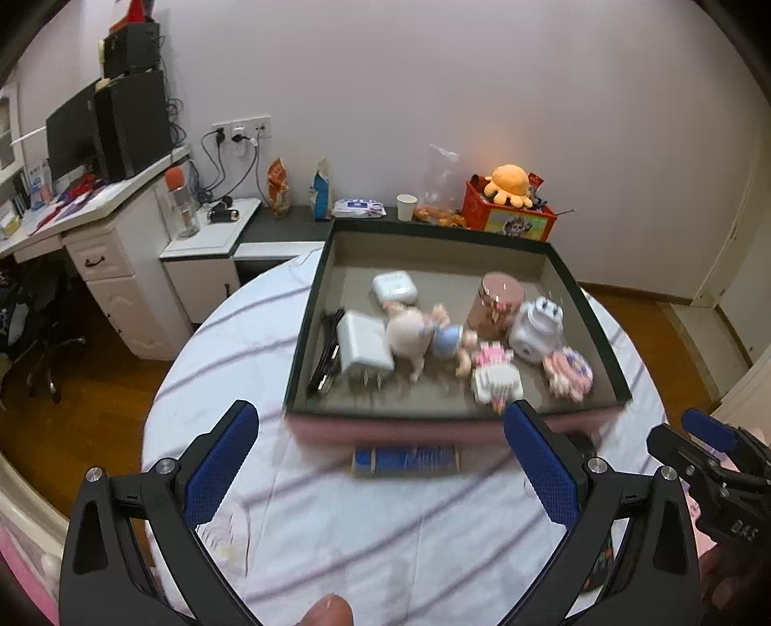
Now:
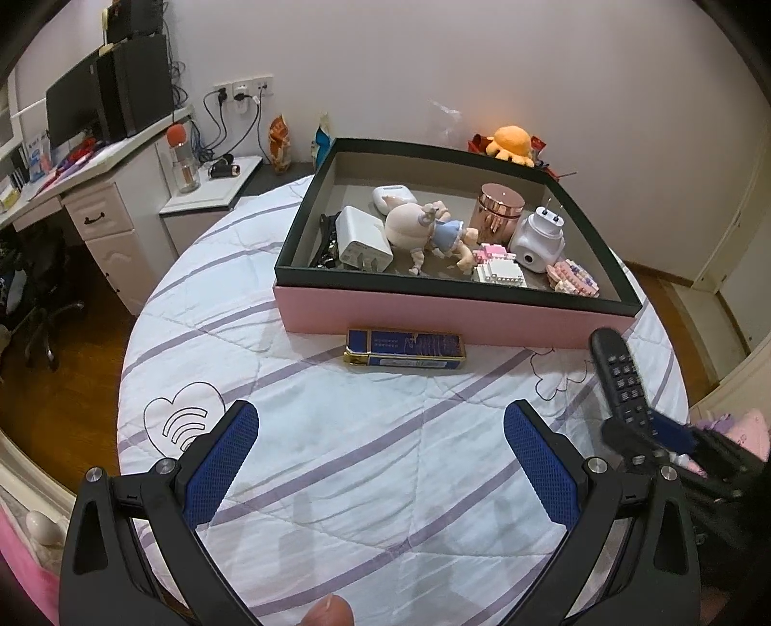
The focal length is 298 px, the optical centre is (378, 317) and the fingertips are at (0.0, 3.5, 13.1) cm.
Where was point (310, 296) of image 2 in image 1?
[318, 424]
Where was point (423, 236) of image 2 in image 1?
[423, 345]
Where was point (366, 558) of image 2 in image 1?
out of view
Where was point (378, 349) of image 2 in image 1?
[381, 466]
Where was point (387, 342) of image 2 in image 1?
[390, 459]
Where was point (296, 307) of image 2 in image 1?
[306, 430]
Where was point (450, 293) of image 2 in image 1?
[447, 419]
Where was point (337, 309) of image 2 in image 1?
[343, 431]
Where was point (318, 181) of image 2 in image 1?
[319, 275]
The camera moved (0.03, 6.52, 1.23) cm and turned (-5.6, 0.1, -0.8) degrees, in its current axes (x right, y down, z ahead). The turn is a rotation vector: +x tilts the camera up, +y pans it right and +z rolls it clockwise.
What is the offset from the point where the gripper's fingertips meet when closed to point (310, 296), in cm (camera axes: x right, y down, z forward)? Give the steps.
Match in image 1: (318, 424)
Lens distortion: too large to triangulate
Depth ≈ 17.9 cm
Right of the camera = (x - centre x) × depth / focal length = (310 - 378) × 17.9 / 298 = -4.1 cm
Down from the camera = (y - centre y) × depth / focal length = (296 - 317) × 17.9 / 298 = -1.3 cm
From the fingertips = (right, down, depth) - fingertips = (-4.1, -1.3, 17.9) - (0.0, 3.5, 13.1) = (-4.1, -4.8, 4.8) cm
Between the fingers? no
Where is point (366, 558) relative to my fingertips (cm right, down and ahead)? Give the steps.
Match in image 1: out of view, so can't triangulate
Depth ≈ 11.9 cm
Right of the camera ≈ -0.6 cm
Down from the camera ≈ 12.8 cm
From the fingertips = (right, down, depth) - fingertips = (-0.6, 12.8, 11.9) - (0.0, 3.5, 13.1) = (-0.6, 9.3, -1.2) cm
Between the fingers? no
